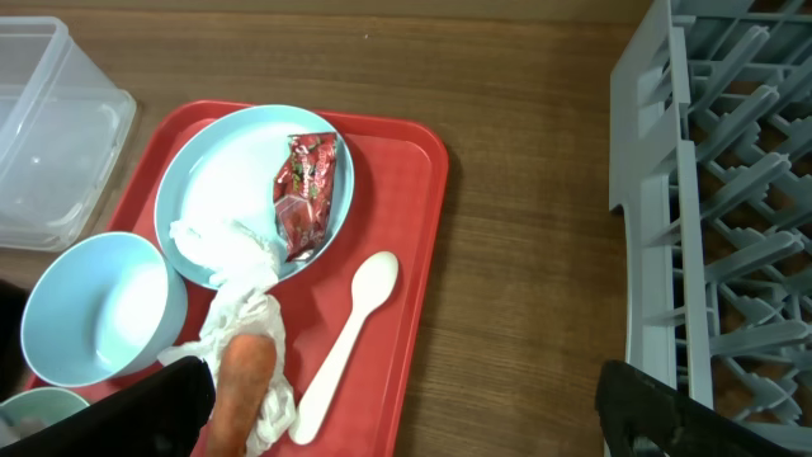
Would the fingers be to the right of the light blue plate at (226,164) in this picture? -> Yes.
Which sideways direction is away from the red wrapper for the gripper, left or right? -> Right.
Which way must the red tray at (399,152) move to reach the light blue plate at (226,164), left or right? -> Left.
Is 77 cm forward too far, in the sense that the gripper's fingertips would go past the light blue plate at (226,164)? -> Yes.
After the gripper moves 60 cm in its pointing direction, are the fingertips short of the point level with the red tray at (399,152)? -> No.
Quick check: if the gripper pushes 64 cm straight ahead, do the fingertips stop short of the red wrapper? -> No.
